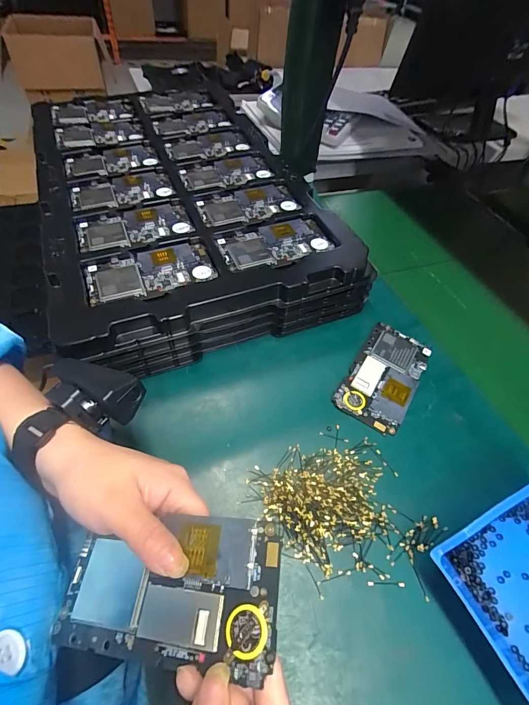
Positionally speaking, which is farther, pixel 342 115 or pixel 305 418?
pixel 342 115

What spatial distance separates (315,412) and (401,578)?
0.477ft

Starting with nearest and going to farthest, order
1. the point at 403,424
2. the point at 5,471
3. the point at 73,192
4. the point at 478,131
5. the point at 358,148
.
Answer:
the point at 5,471
the point at 403,424
the point at 73,192
the point at 358,148
the point at 478,131

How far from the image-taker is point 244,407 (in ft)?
1.101

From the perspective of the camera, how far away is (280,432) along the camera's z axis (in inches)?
12.69

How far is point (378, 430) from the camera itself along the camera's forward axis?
0.327 metres

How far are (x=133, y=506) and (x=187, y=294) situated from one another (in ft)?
0.659

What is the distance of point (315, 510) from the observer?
0.277 meters

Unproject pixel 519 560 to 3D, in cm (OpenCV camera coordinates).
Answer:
(19.5, 16.0, 26.5)

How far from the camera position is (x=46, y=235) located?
37.0 cm

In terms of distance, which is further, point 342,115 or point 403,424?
point 342,115

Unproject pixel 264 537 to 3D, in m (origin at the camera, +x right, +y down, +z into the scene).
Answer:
(0.000, 0.100, 0.187)

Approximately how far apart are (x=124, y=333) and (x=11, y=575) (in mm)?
191

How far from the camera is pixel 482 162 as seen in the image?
781 mm

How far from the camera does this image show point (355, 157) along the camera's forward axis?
643mm

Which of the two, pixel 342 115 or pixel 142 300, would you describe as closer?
pixel 142 300

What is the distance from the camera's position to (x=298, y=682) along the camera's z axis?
8.71 inches

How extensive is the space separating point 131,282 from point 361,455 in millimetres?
277

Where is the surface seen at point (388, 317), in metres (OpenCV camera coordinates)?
(0.147, -0.041, 0.410)

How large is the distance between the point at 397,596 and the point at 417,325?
10.90 inches

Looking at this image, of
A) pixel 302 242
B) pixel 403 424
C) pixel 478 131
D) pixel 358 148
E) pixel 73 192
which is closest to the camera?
pixel 403 424

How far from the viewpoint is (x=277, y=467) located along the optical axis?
0.302 m

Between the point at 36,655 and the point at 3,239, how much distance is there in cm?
101.6
